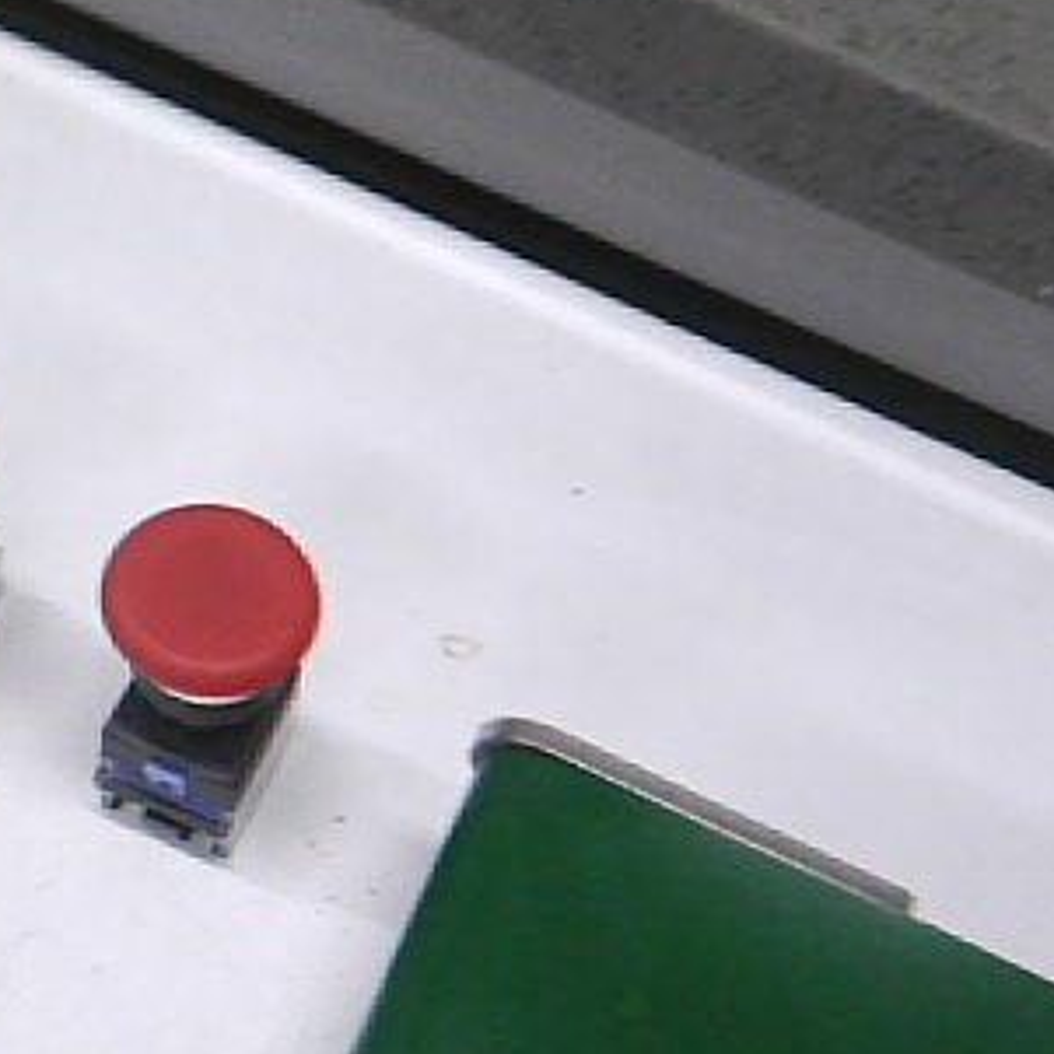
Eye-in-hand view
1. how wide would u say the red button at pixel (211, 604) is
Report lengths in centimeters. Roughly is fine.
Something like 4 cm.
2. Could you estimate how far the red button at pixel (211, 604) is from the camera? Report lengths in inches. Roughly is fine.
Estimated at 12 in.
